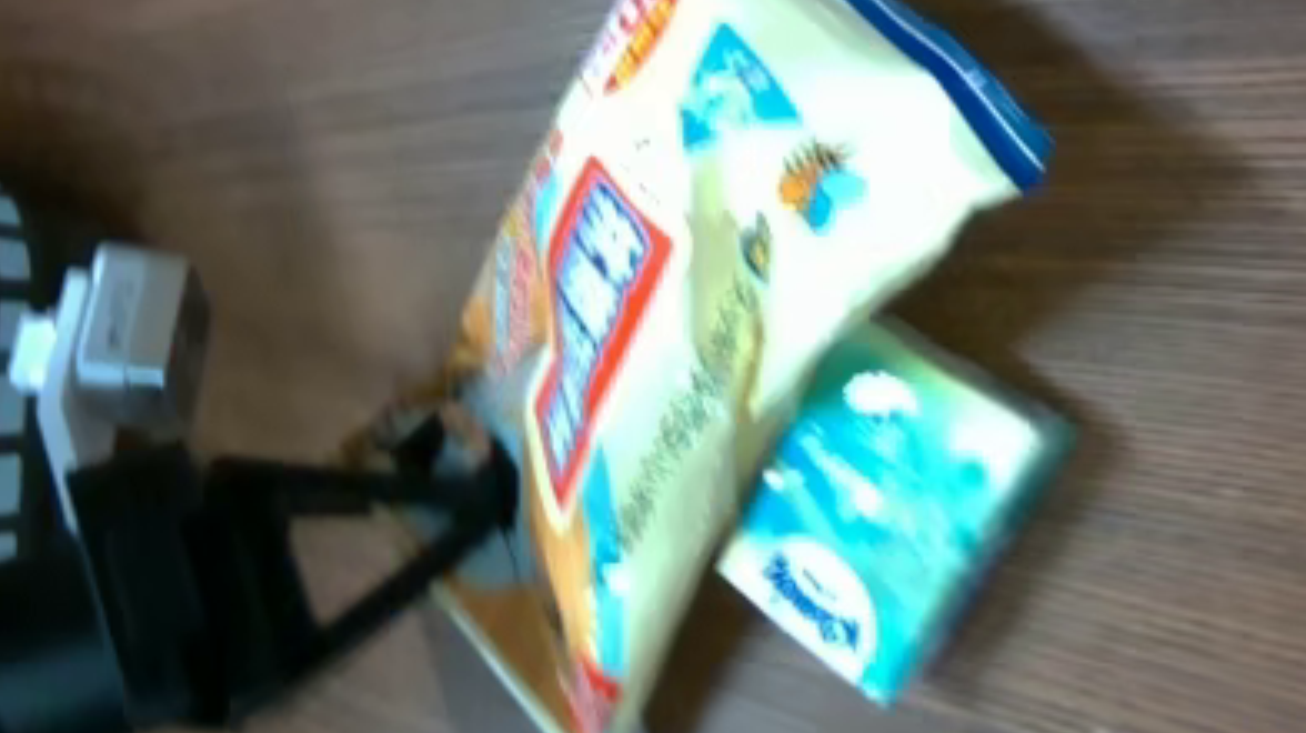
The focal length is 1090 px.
**Question:** How long is the teal tissue pack at 914,461 in actual size? Round it.
**Answer:** approx. 7 cm

**Question:** How broad is the teal tissue pack at 914,461? Round it.
**Answer:** approx. 5 cm

**Question:** How far away from the viewer does the packet at 787,138 sit? Round it.
**Answer:** approx. 23 cm

**Question:** Estimate depth: the teal tissue pack at 914,461. Round it.
**Answer:** approx. 23 cm

